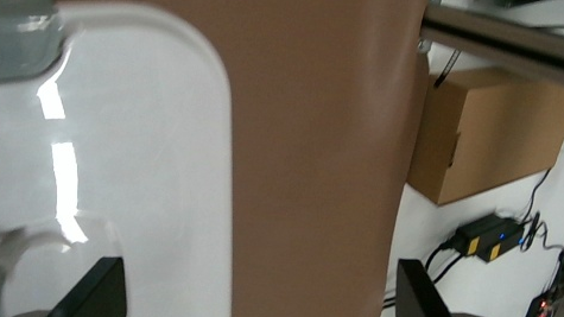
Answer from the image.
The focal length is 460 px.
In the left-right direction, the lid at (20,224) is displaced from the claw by 5.4 inches to the left.
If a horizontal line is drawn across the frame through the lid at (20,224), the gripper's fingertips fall below it.
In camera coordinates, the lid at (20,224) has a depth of 9.9 inches.
